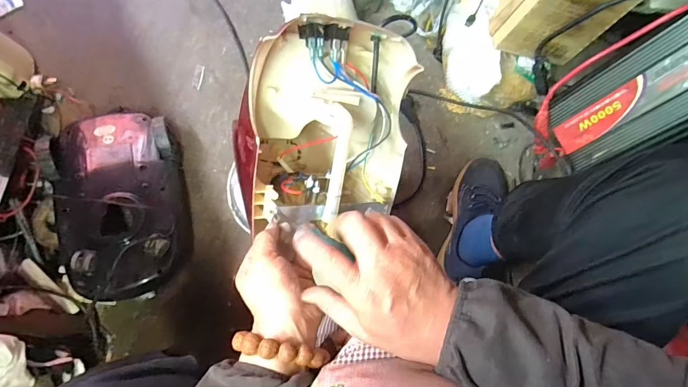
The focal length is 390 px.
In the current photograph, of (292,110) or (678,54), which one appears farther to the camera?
(678,54)

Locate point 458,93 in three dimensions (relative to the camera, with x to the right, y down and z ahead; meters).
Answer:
(0.262, -0.225, 0.864)

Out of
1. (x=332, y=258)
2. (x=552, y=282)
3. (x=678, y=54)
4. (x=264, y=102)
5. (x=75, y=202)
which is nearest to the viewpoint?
(x=332, y=258)

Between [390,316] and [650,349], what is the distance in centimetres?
20.5

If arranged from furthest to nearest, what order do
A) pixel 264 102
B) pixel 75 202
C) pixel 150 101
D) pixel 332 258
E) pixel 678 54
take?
1. pixel 150 101
2. pixel 75 202
3. pixel 678 54
4. pixel 264 102
5. pixel 332 258

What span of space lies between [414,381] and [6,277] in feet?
2.691

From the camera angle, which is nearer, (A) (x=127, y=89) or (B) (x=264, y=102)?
(B) (x=264, y=102)

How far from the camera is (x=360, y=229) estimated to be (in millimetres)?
318

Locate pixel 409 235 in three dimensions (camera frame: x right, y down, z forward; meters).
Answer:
(0.060, 0.038, 0.344)

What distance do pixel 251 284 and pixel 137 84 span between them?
767 mm

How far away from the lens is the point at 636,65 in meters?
0.658

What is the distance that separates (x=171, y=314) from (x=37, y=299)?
0.243 meters

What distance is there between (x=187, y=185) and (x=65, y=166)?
0.219m

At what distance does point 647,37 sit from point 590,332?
606 mm

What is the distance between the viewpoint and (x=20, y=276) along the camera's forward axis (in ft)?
2.561

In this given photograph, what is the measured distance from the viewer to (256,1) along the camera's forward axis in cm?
101.8

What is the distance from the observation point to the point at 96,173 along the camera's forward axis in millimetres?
799

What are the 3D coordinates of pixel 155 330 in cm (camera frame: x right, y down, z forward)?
(-37.5, 27.6, 80.7)

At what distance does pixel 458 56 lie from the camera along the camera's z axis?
84.4 cm

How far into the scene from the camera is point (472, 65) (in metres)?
0.829

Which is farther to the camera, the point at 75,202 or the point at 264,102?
the point at 75,202

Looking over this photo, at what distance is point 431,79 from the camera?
0.935 m

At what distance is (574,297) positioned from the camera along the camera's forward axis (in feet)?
1.342
